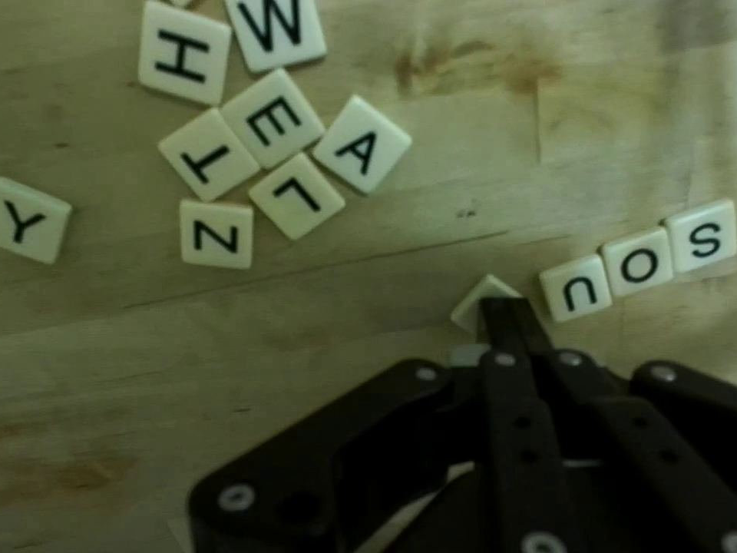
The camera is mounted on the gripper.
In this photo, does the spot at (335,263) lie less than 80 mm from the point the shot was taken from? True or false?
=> false
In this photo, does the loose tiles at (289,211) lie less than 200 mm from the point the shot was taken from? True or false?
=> true
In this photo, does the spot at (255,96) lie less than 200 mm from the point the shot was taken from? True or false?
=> true
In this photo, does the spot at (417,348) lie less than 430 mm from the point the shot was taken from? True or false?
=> true
